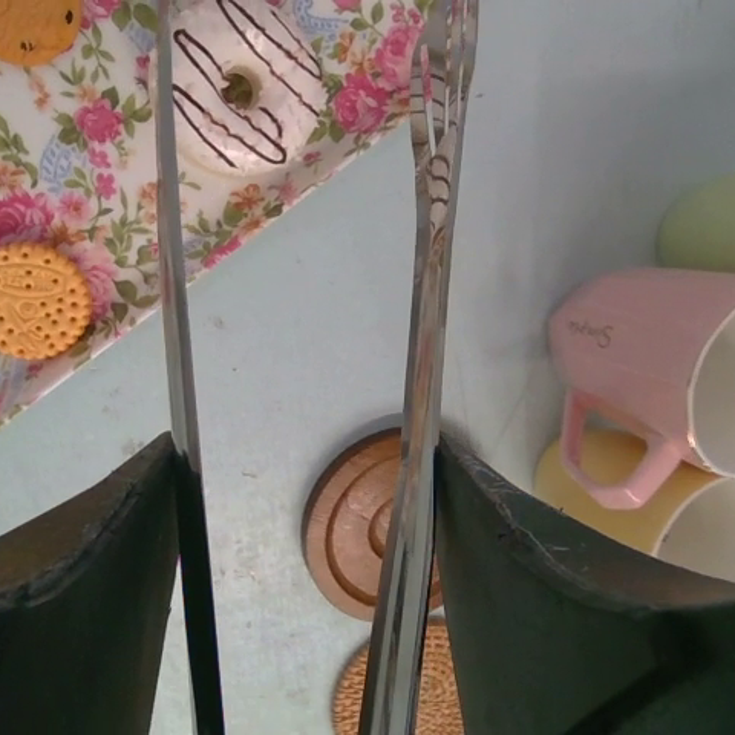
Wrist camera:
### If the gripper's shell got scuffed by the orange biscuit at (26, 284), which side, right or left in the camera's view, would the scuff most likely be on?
left

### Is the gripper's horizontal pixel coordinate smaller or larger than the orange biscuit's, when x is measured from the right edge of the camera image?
smaller

